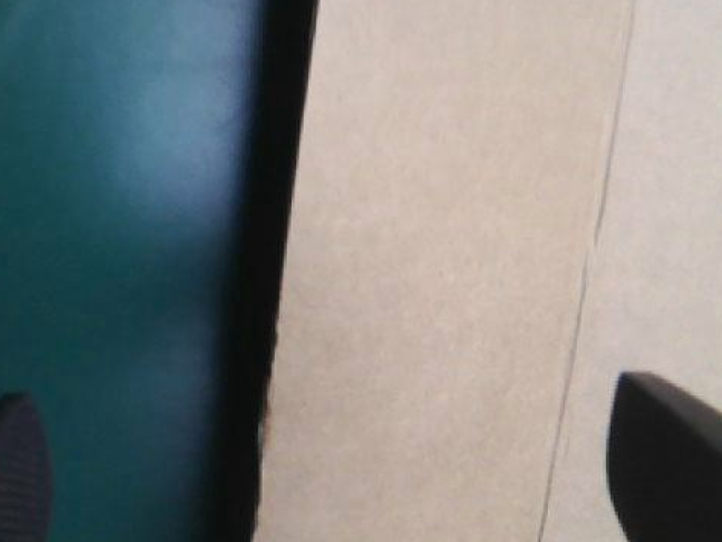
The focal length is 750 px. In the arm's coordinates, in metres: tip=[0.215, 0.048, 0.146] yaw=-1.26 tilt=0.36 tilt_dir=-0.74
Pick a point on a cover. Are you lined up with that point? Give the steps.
Cover: at (425, 278)
Spot straight below the gripper: (229, 309)
Gap right in the image ≈ 0.055 m
Gap up in the image ≈ 0.003 m
Image right, in the arm's axes = (cos(yaw), sin(yaw)) = (cos(-1.26), sin(-1.26)) = (0.306, -0.952)
Image up, in the arm's axes = (-sin(yaw), cos(yaw)) = (0.952, 0.306)
Move = gap right × image right + gap up × image up = 0.055 × (0.306, -0.952) + 0.003 × (0.952, 0.306) = (0.020, -0.051) m
New position = tip + move = (0.215, 0.048) + (0.020, -0.051) = (0.235, -0.003) m
Length of the move = √(0.020² + (-0.051)²) = 0.055 m
Lined up (within 0.02 m)? 0.055 ≥ 0.02, so no
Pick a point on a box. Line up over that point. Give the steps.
Box: at (448, 217)
Spot straight below the gripper: (229, 309)
Gap right in the image ≈ 0.062 m
Gap up in the image ≈ 0.020 m
Image right, in the arm's axes = (cos(yaw), sin(yaw)) = (cos(-1.26), sin(-1.26)) = (0.306, -0.952)
Image up, in the arm's axes = (-sin(yaw), cos(yaw)) = (0.952, 0.306)
Move = gap right × image right + gap up × image up = 0.062 × (0.306, -0.952) + 0.020 × (0.952, 0.306) = (0.038, -0.053) m
New position = tip + move = (0.215, 0.048) + (0.038, -0.053) = (0.253, -0.005) m
Length of the move = √(0.038² + (-0.053)²) = 0.065 m
Lined up before moving (within 0.02 m)? 0.065 ≥ 0.02, so no
